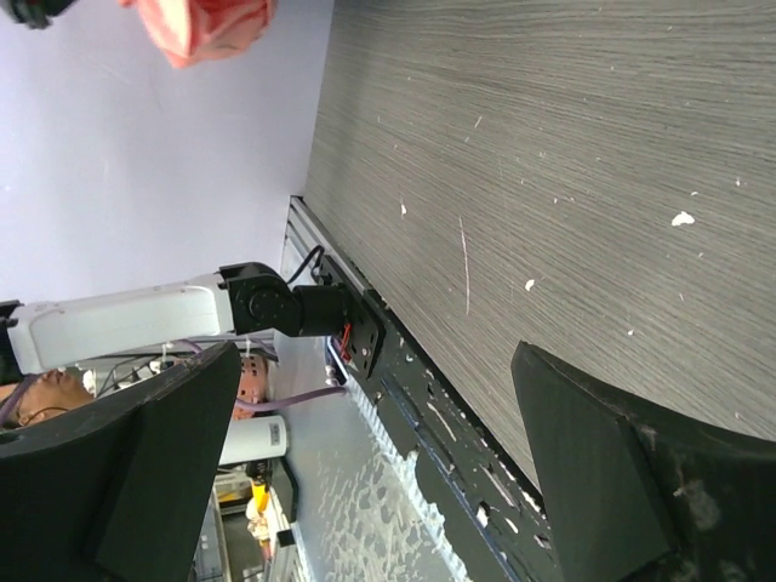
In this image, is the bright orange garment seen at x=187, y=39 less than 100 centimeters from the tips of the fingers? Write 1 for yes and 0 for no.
1

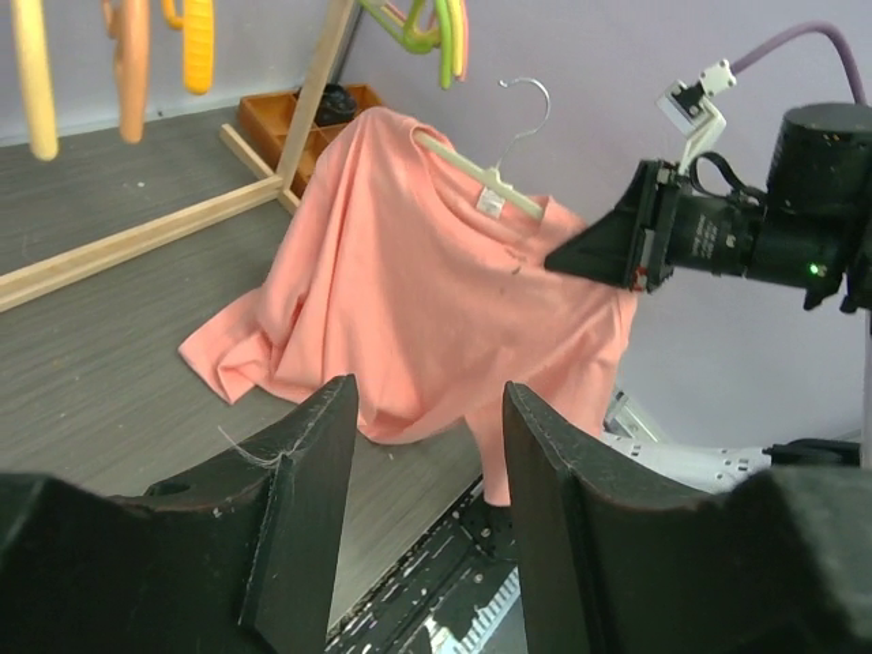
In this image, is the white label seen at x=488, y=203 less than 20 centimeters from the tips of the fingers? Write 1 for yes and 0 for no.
0

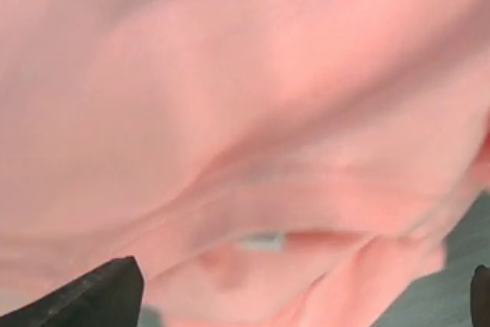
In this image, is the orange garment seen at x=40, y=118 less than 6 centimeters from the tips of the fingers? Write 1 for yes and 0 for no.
0

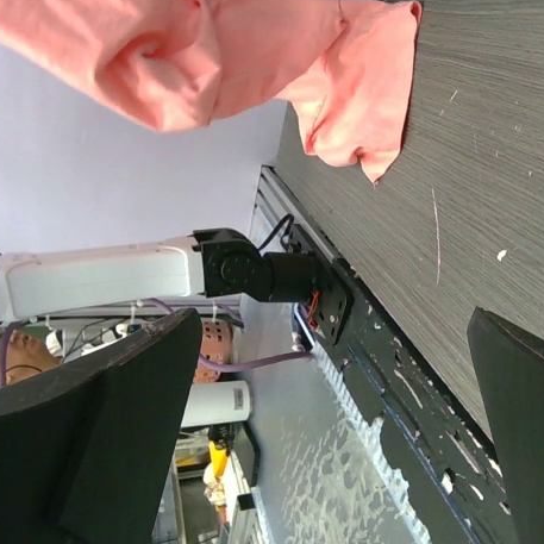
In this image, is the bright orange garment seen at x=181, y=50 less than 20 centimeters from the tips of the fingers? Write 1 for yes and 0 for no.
0

